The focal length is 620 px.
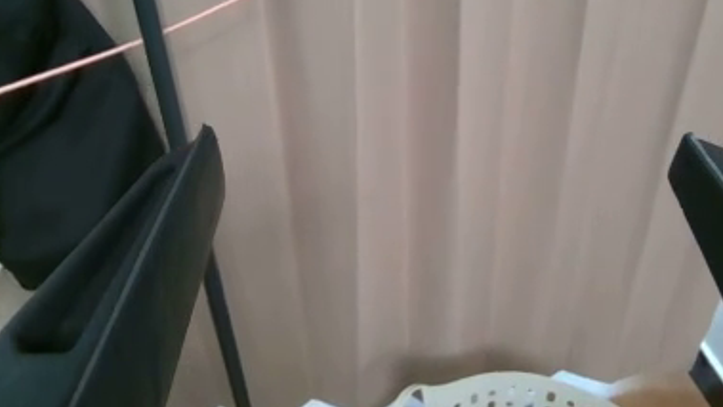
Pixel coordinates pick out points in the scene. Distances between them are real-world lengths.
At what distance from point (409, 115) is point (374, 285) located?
341mm

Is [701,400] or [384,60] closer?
[384,60]

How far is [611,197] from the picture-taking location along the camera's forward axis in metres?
1.078

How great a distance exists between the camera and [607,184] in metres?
1.057

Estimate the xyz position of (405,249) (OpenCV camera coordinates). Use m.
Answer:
(0.081, 0.081, 1.107)

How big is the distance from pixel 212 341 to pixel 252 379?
0.107 meters

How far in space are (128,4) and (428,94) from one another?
0.421 meters

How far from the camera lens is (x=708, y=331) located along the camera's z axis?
131.6cm

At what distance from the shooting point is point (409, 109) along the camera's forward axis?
3.050ft

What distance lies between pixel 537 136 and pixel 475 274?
296 mm

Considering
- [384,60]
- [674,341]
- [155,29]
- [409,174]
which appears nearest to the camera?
[155,29]

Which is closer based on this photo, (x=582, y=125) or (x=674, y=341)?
(x=582, y=125)

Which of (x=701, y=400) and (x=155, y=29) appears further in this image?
(x=701, y=400)

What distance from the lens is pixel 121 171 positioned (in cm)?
82.2

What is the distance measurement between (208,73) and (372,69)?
0.224 meters

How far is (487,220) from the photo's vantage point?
3.499 feet

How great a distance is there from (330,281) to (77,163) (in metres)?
0.489

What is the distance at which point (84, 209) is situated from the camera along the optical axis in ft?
2.608

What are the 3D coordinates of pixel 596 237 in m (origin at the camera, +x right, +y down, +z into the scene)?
(0.440, 0.064, 1.135)

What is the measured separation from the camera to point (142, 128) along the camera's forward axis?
856mm

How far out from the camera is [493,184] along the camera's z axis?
102.0 cm

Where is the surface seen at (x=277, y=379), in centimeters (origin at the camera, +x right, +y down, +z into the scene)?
(-16.4, 35.1, 126.8)

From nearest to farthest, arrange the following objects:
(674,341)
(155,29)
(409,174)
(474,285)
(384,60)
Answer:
(155,29)
(384,60)
(409,174)
(474,285)
(674,341)
